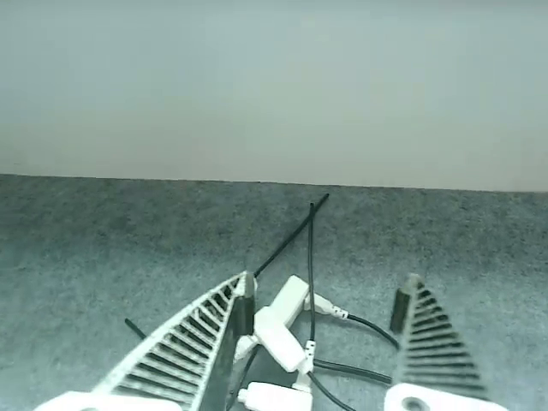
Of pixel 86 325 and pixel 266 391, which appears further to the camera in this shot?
pixel 86 325

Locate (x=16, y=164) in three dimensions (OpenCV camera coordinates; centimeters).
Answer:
(-30.7, -4.7, 44.4)

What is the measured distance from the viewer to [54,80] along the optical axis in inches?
13.52

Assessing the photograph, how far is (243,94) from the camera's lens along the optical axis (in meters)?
0.345

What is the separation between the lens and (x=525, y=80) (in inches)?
12.52

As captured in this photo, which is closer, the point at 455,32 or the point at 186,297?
the point at 455,32

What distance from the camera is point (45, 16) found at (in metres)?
0.291

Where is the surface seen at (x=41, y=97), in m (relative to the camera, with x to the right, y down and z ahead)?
(-0.226, -0.101, 0.360)

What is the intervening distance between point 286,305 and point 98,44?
26.2 centimetres

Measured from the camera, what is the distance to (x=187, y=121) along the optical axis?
37.6cm

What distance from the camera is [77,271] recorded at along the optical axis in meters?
0.381

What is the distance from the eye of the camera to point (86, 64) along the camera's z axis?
327mm

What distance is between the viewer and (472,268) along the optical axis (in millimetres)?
377

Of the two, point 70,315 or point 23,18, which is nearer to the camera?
point 23,18

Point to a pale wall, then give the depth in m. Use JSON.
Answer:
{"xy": [274, 86], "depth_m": 0.336}

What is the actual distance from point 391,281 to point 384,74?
0.188 meters

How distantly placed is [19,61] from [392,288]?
1.268 ft

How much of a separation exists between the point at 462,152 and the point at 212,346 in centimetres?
36.5
